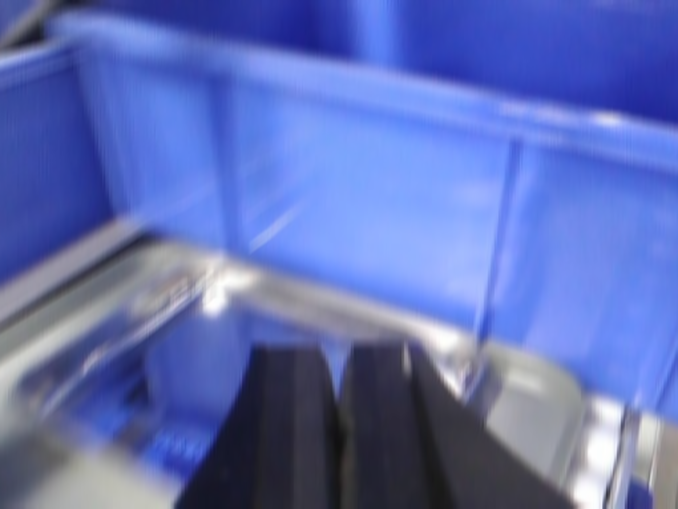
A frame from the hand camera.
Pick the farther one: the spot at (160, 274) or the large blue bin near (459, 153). the spot at (160, 274)
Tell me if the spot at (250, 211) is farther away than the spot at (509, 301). yep
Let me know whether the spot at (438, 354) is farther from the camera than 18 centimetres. yep
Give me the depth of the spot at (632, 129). 29.8 centimetres
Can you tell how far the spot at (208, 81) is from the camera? 41.2 centimetres
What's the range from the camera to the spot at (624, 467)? 36.5 centimetres
